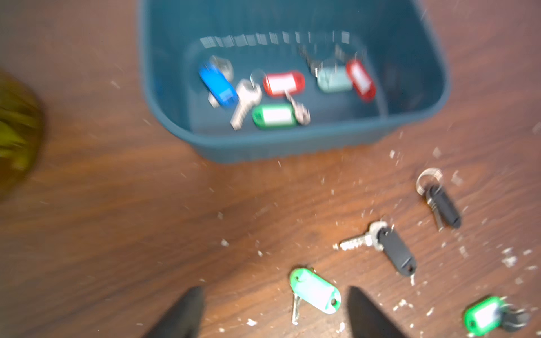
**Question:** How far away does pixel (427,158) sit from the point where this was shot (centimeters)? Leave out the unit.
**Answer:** 22.5

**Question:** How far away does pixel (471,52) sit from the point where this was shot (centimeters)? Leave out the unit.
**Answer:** 28.1

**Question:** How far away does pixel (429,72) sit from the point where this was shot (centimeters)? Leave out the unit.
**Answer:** 18.0

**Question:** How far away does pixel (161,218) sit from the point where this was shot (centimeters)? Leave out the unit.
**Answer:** 17.3

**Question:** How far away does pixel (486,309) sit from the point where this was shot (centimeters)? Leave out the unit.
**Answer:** 18.5

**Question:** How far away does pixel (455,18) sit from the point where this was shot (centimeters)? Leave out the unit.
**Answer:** 29.5

